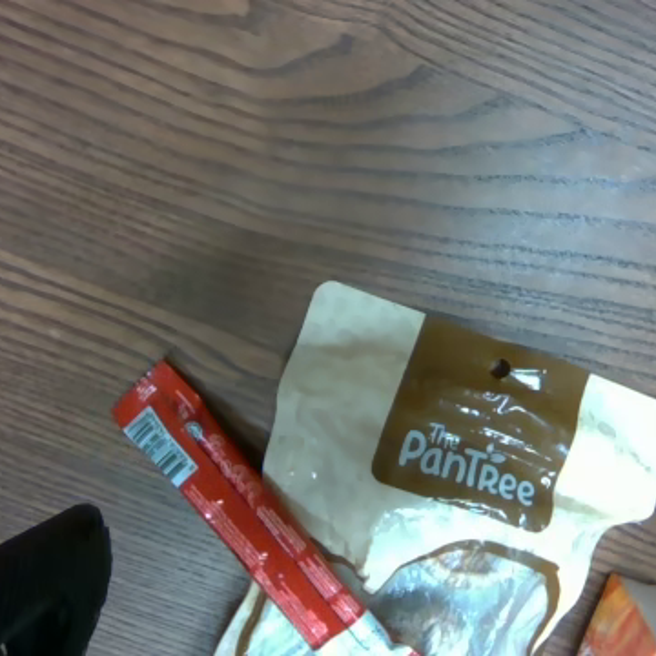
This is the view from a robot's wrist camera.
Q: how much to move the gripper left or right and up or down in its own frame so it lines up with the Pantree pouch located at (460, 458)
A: 1.8 cm right / 6.7 cm down
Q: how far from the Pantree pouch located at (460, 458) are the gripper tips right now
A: roughly 12.6 cm
